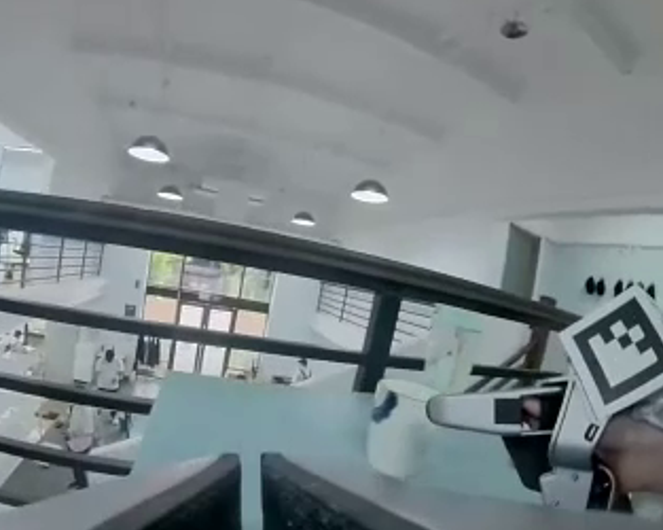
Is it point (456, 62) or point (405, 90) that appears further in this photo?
point (405, 90)

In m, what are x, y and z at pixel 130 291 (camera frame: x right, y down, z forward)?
(-4.452, 0.534, 6.171)

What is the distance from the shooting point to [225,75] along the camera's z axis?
3781mm

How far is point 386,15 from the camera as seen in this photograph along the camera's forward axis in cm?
289.8

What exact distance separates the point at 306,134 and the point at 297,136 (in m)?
0.155

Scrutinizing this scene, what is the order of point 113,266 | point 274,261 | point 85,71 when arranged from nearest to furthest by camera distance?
point 274,261, point 85,71, point 113,266

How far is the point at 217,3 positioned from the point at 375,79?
2.024 m

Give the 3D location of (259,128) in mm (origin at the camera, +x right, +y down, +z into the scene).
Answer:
(-1075, -2226, 4918)

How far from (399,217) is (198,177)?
4.123 m

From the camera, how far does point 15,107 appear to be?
2416 millimetres

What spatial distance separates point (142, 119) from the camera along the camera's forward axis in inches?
177.71

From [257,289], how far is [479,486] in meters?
7.540

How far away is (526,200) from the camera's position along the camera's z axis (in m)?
3.666

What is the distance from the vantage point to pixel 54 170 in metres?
3.804

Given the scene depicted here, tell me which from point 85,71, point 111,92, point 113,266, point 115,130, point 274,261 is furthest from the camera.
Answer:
point 113,266

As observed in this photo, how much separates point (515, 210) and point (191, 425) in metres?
4.280

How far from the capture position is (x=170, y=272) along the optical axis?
21.903ft

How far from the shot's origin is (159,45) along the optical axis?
316.1cm

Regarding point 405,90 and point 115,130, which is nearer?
point 405,90

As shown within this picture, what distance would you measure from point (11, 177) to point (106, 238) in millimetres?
5684

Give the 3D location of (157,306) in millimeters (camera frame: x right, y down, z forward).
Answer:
(-3931, 911, 6512)

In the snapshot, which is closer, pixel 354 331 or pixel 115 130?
pixel 115 130

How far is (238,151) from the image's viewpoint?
561.0 cm
